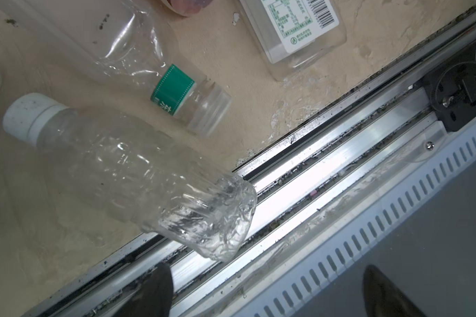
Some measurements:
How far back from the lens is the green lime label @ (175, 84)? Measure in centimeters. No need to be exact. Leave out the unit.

16

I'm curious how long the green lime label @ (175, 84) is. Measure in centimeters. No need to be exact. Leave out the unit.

3

